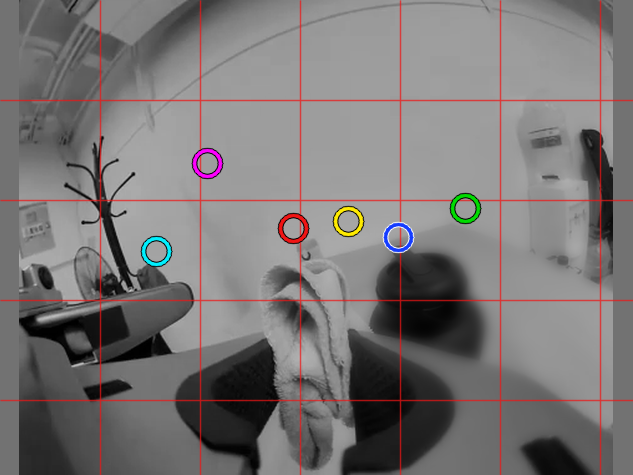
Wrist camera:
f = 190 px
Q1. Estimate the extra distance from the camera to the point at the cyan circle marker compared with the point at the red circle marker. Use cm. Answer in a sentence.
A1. The point at the cyan circle marker is farther by 23.7 cm.

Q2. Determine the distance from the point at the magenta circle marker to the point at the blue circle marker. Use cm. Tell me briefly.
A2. Around 126.9 cm.

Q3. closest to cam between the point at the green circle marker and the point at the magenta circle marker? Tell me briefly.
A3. The point at the green circle marker, I think.

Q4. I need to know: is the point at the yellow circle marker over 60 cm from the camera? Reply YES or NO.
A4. YES

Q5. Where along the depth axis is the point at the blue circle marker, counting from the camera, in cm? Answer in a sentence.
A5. That's 101.0 cm.

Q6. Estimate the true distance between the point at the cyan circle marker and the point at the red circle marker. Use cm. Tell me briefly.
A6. Around 126.0 cm.

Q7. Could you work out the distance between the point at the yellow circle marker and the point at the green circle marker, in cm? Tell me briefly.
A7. About 68.6 cm.

